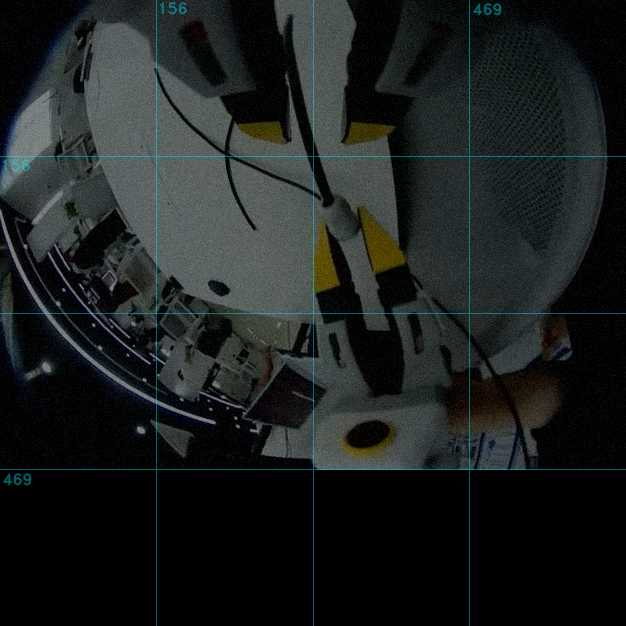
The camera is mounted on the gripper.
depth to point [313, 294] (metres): 0.530
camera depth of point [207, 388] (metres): 3.749
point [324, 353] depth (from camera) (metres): 0.123
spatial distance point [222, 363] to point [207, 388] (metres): 1.961
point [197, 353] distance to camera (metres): 2.589
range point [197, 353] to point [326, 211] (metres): 3.740
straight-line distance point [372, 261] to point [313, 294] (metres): 0.439
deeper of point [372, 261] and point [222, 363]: point [222, 363]
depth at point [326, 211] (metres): 0.121
